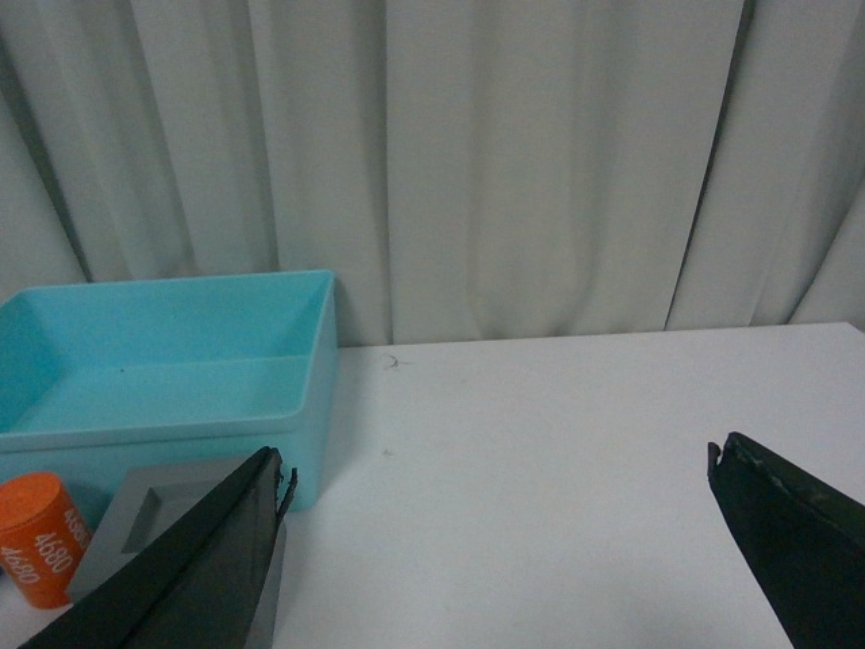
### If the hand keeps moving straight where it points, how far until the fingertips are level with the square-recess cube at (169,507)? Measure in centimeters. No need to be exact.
16 cm ahead.

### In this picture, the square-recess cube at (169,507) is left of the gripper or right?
It's left for the square-recess cube at (169,507).

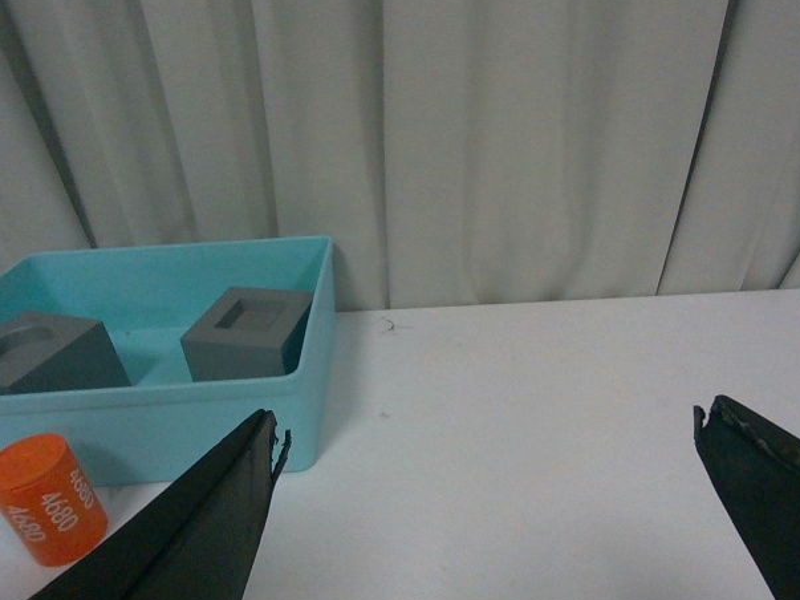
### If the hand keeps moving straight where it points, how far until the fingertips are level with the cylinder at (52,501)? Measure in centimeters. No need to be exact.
15 cm ahead.

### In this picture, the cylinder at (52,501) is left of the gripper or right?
It's left for the cylinder at (52,501).

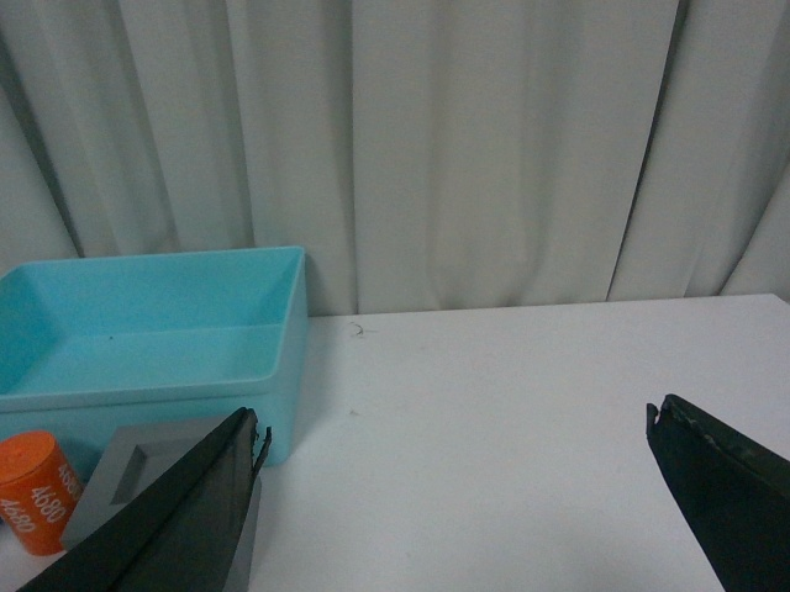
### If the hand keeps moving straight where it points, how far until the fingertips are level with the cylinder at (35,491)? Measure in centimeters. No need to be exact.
14 cm ahead.

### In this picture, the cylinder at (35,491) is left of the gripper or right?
It's left for the cylinder at (35,491).

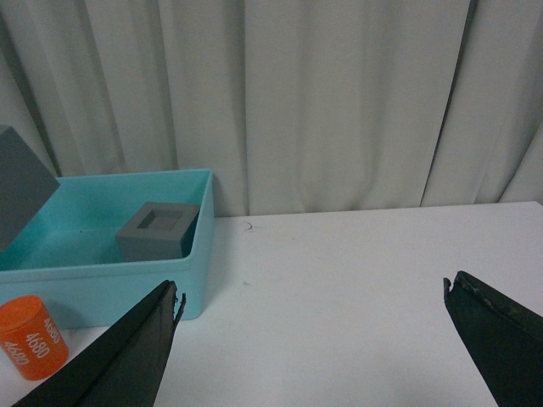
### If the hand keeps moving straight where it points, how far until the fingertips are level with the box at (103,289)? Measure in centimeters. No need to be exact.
20 cm ahead.

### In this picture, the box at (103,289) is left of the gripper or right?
It's left for the box at (103,289).

